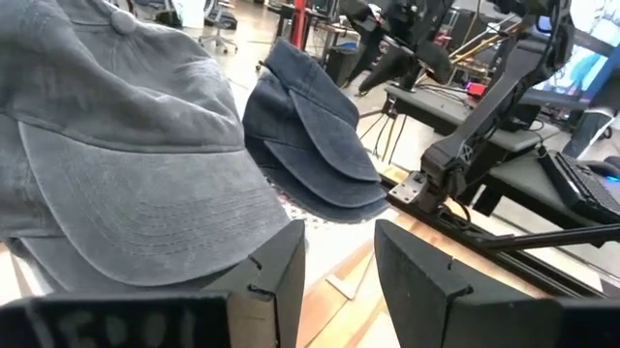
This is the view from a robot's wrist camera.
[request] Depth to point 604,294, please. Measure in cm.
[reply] 58.2
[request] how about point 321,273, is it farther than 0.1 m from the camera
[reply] Yep
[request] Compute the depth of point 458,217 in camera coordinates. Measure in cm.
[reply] 69.2
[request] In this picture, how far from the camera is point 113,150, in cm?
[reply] 17.2
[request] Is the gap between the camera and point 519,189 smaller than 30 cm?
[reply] Nope
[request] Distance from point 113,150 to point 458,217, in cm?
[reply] 68.5
